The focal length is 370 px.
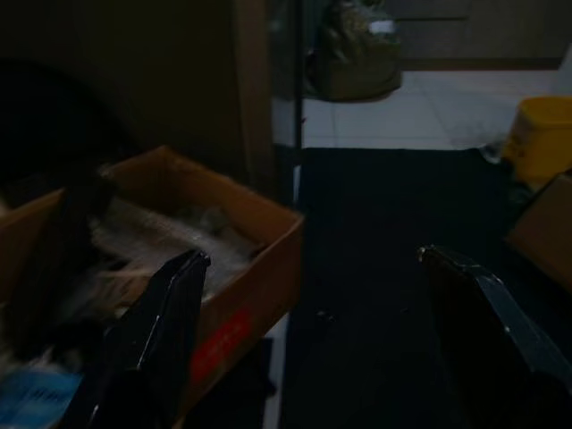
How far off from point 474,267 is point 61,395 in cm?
44.3

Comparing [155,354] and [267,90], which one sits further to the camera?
[267,90]

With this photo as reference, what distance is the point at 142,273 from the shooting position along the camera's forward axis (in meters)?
0.46

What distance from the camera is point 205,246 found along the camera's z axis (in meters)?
0.48

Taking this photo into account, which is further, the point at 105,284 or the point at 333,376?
the point at 333,376

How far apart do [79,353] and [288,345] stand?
571 mm

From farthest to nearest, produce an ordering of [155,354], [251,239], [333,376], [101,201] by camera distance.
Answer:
[333,376] → [251,239] → [101,201] → [155,354]

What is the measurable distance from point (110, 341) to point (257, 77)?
2.015ft

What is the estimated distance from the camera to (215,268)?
0.48 m

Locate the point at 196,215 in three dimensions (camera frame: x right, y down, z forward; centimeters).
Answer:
(-15.6, 0.6, 61.0)

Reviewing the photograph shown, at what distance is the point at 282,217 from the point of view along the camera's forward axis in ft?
1.65

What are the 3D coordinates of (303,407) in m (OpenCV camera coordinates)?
(0.030, 0.431, 0.808)

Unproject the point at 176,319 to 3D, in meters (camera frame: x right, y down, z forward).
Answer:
(-0.025, 0.024, 0.081)

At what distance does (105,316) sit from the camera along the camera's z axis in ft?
1.41

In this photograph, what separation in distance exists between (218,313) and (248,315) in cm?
7.0

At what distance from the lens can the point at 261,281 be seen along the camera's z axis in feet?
1.48

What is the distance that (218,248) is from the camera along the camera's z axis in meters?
0.49

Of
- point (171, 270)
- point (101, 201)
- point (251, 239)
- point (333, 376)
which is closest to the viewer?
point (171, 270)

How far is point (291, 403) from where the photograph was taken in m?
0.81

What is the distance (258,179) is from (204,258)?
2.142 feet

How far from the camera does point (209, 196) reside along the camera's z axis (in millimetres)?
603

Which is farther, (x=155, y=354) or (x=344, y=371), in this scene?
(x=344, y=371)

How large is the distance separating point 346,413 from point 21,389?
2.063ft
